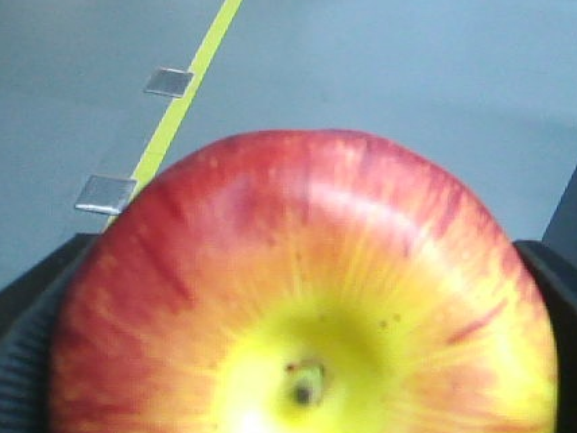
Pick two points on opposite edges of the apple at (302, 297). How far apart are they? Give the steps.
Physical size ≈ 6.6 cm
Edge pixels: (65, 297), (541, 297)
Apparent size = 541 − 65 = 476 px
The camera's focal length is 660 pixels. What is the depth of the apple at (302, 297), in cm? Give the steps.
Distance = focal length × physical size / apparent size = 660 × 6.6 / 476 = 9.2 cm
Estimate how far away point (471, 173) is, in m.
1.739
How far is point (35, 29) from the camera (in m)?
2.125
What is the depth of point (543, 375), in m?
0.089
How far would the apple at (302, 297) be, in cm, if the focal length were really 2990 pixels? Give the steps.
Distance = focal length × physical size / apparent size = 2990 × 6.6 / 476 = 41.5 cm
